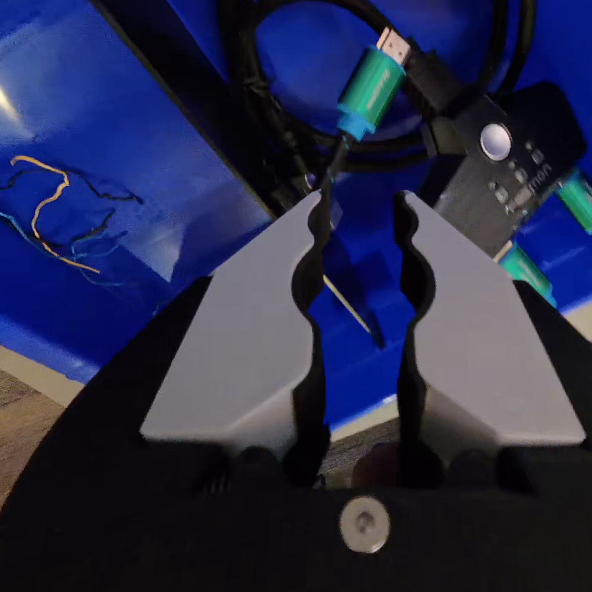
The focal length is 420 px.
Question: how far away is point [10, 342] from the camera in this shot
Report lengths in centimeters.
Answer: Roughly 22.4 cm.

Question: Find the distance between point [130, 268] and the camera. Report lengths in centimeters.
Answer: Roughly 26.2 cm.

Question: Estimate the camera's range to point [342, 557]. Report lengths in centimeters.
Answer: Roughly 5.2 cm.

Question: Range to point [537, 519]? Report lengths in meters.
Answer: Roughly 0.050 m.

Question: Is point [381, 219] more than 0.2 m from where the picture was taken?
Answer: Yes.

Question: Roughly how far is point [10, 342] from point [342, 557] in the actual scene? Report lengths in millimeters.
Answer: Roughly 218 mm.

